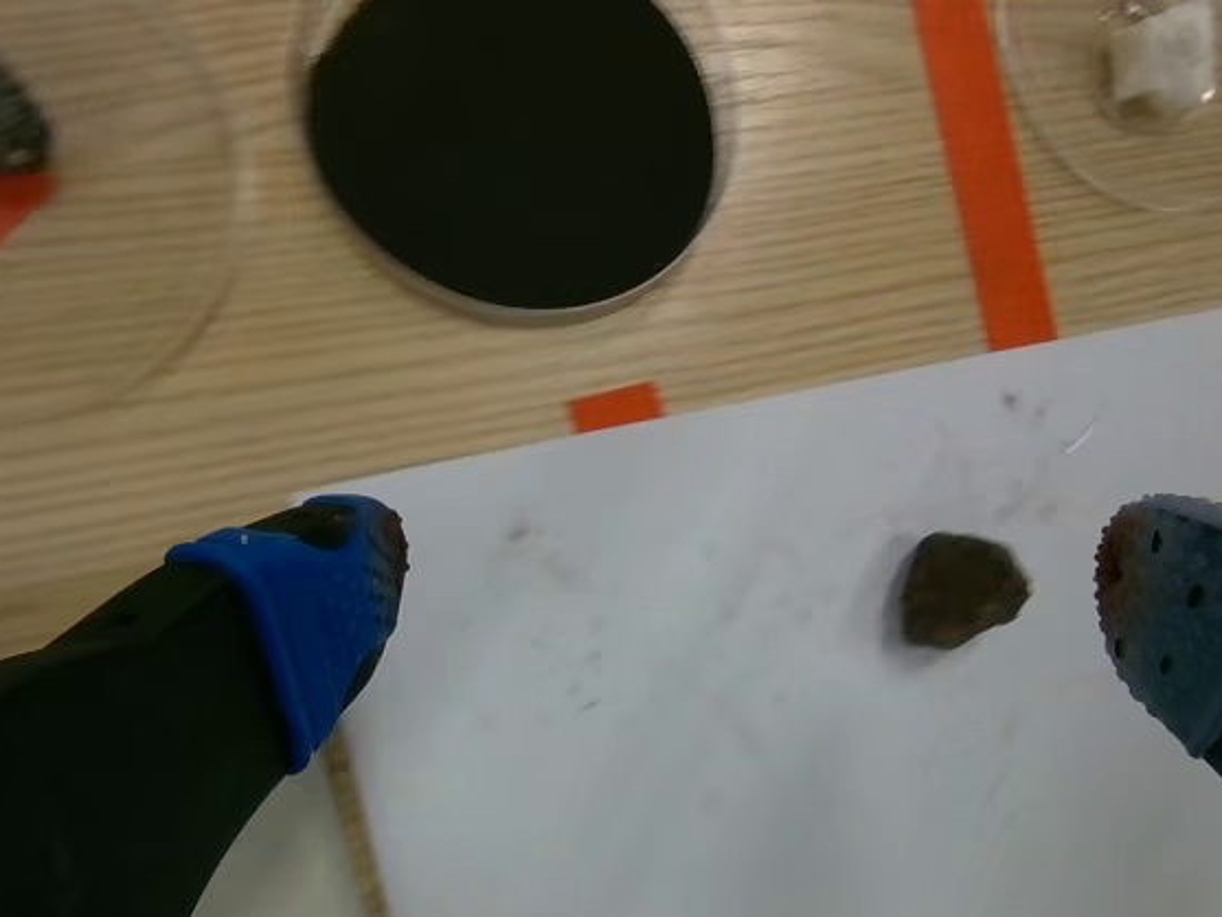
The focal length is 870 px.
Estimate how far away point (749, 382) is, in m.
0.19
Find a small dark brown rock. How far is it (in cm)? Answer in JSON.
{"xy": [966, 586], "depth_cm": 18.4}
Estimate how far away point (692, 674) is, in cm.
18.6
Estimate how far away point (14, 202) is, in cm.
16.1
